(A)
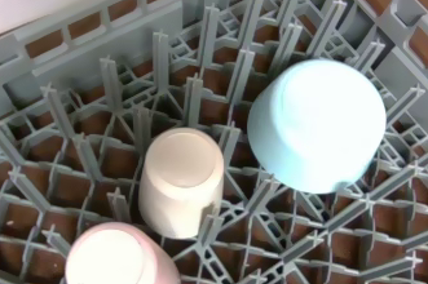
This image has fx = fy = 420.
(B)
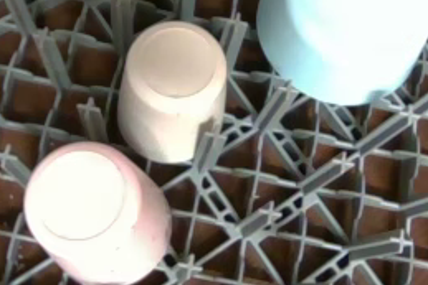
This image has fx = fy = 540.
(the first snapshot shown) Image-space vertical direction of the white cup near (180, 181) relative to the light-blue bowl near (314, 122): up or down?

Down

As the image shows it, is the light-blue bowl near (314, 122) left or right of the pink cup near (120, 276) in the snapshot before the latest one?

Right

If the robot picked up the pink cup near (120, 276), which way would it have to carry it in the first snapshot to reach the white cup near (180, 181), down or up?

Up

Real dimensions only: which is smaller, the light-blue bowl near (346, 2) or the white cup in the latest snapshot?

The white cup

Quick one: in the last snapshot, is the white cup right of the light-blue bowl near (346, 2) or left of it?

Left

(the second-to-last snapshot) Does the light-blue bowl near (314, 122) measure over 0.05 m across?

Yes

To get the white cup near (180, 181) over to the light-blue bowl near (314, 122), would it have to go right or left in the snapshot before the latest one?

Right

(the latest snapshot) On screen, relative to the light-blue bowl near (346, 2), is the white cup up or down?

Down

